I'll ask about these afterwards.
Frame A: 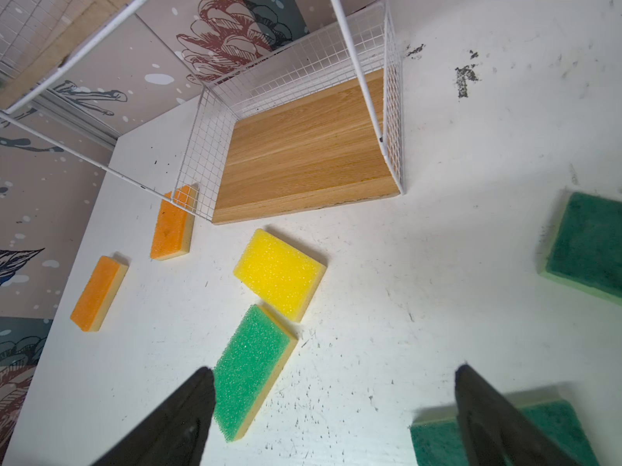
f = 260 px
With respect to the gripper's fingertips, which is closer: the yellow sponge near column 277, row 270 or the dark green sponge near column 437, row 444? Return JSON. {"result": "dark green sponge"}
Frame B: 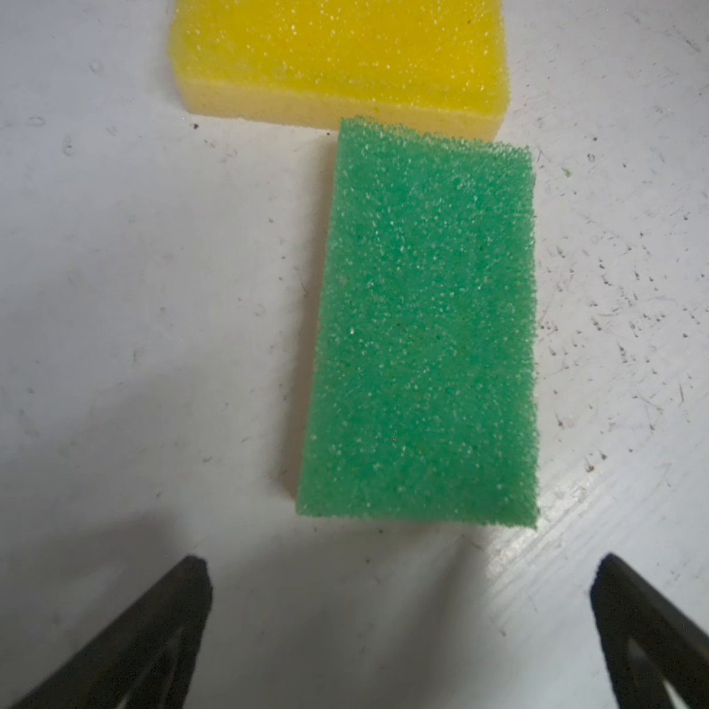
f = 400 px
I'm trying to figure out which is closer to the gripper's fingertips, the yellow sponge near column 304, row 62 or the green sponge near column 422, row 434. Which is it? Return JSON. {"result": "green sponge"}
